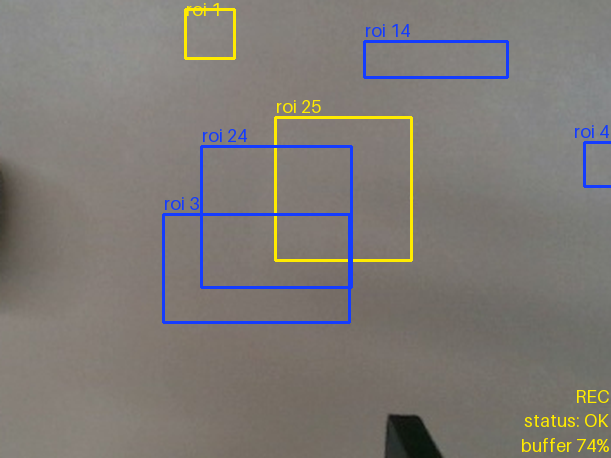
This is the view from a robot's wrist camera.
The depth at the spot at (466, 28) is 591 millimeters.
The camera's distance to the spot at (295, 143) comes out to 599 millimeters.
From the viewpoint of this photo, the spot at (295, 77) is 588 millimeters away.
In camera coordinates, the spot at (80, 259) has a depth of 604 millimeters.
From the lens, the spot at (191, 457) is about 648 millimeters away.
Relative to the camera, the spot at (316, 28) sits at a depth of 581 millimeters.
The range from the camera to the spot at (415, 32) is 588 millimeters.
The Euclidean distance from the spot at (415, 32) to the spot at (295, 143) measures 140 millimeters.
